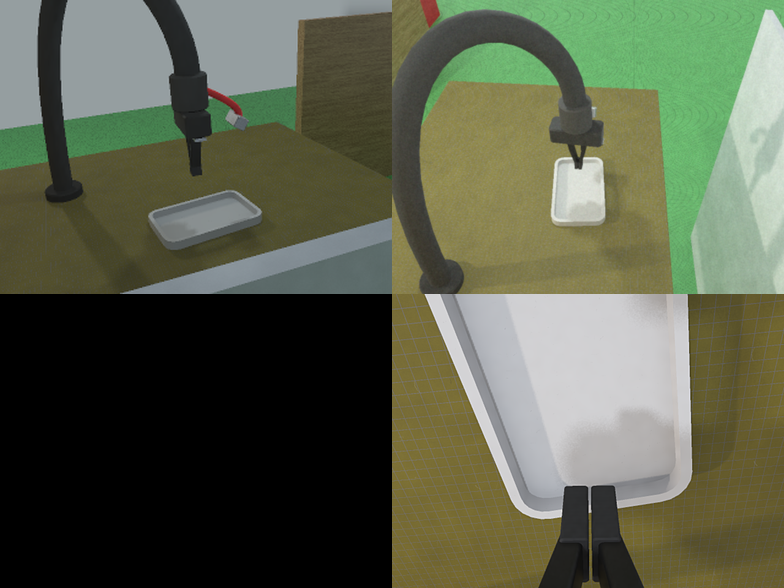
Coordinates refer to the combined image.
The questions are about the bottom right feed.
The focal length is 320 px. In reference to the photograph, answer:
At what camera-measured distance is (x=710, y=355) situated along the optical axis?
0.203 meters

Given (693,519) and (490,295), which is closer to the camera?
(490,295)

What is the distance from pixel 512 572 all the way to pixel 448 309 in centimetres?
24.4

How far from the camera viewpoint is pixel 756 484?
0.849ft

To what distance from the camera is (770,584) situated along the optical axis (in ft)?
1.077

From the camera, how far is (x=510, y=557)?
300mm

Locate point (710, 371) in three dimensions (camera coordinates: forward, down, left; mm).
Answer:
(209, -45, -80)

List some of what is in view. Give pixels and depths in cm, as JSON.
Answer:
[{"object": "tray", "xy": [576, 391], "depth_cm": 21.1}]

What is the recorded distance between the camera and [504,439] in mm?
224

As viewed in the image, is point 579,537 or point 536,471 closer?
point 579,537

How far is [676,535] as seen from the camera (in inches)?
11.34

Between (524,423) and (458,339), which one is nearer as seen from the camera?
(458,339)

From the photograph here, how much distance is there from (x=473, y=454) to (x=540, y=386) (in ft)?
0.254

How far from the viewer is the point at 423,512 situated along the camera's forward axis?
0.883 feet

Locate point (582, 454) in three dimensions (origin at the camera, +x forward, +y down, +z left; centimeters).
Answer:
(23.7, 1.0, 0.4)

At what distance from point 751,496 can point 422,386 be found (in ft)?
0.869

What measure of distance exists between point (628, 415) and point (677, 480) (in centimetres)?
6.2

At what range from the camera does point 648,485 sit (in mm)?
249
